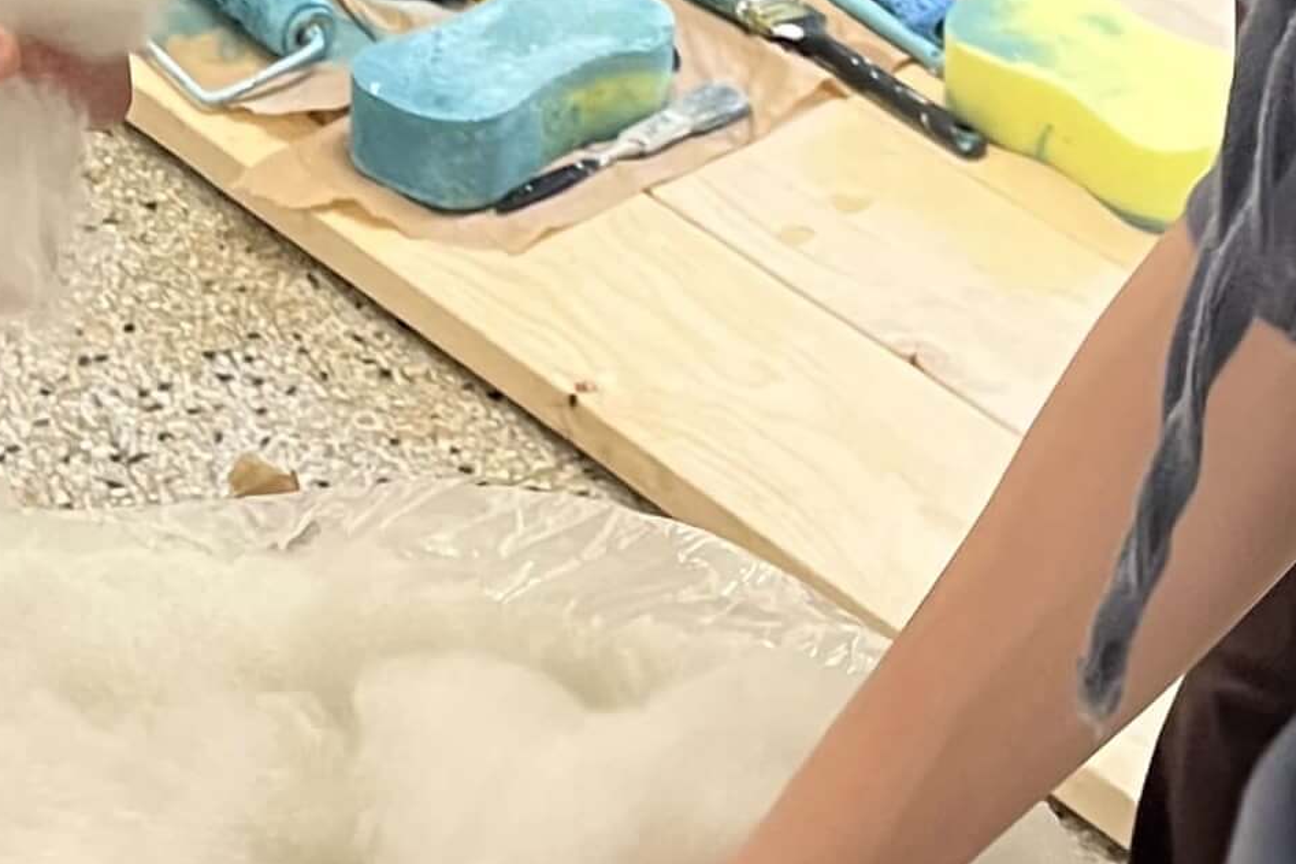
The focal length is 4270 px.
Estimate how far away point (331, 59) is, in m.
2.026
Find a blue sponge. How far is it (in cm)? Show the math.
Position in the image: (508, 88)
Endpoints: (351, 154), (674, 18)
Span in pixels = √((674 − 351)² + (154 − 18)²) = 350 px
Actual span ≈ 16.1 cm
Distance from the camera = focal length × actual span ÷ span in pixels = 4270 × 16.1 ÷ 350 = 196.4 cm
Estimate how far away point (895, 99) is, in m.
2.015
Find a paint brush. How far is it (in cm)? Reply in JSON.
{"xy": [817, 45], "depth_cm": 204.3}
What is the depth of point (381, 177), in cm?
197.8
